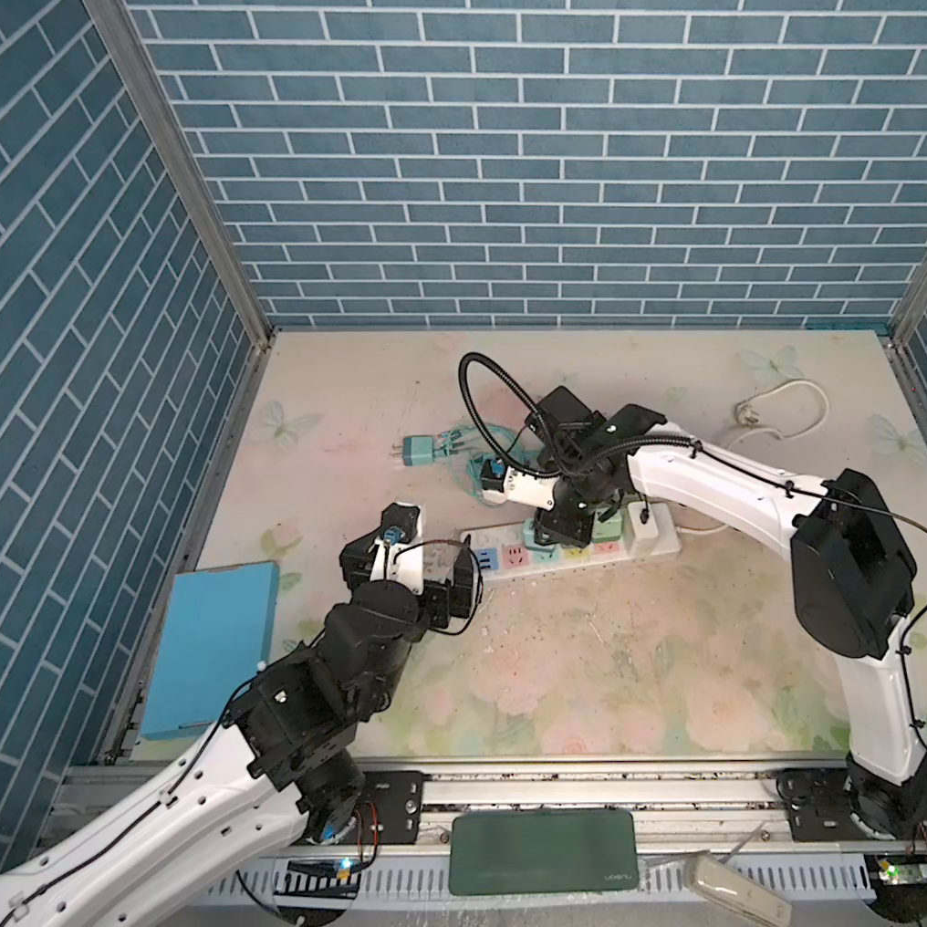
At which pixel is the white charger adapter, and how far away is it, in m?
(647, 536), 0.884 m
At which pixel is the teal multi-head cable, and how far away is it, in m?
(484, 439), 0.781 m
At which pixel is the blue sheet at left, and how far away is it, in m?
(215, 635), 0.850 m
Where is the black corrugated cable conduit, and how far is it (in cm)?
(471, 356), 74.6 cm
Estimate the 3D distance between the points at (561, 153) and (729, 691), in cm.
77.5
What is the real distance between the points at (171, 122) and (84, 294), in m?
0.296
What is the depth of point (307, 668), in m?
0.603
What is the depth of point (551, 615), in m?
0.899
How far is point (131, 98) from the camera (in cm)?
90.4
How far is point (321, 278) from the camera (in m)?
1.190
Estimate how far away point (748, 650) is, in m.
0.873
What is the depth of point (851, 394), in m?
1.151
